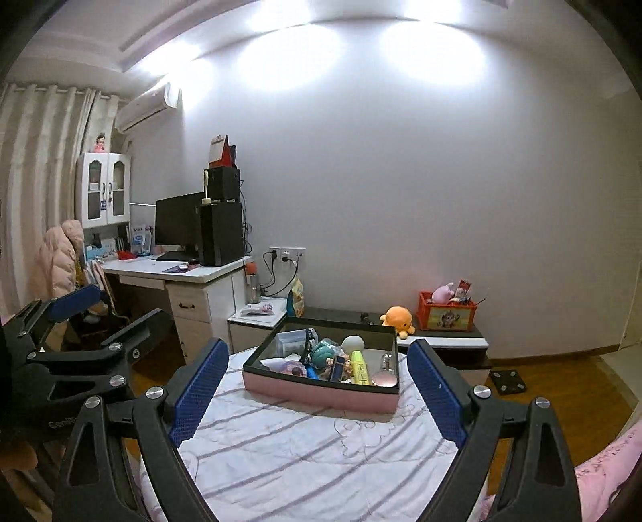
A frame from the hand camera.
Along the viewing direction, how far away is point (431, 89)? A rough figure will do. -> The depth is 4 ft.
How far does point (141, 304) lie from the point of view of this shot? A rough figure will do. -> Approximately 7 ft.
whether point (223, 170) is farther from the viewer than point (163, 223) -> No.
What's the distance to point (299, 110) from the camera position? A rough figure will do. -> 4 ft, roughly.
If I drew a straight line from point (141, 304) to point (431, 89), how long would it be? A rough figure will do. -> roughly 10 ft
